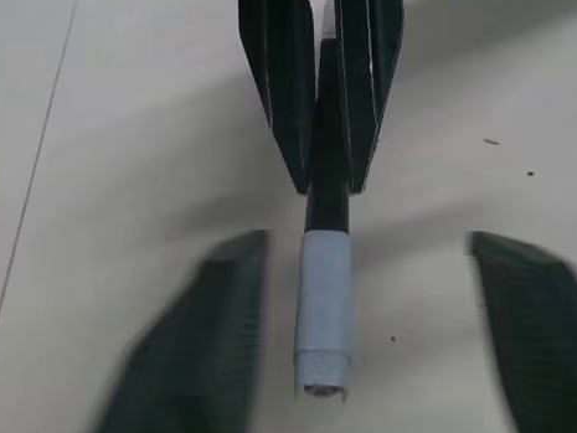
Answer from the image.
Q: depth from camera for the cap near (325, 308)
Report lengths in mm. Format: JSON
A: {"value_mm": 100}
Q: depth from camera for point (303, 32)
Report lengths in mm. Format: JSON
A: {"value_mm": 120}
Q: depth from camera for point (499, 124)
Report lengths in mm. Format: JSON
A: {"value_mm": 177}
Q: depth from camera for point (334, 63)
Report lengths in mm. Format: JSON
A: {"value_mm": 124}
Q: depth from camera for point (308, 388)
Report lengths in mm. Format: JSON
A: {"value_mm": 93}
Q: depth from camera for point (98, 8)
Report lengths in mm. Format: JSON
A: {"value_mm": 351}
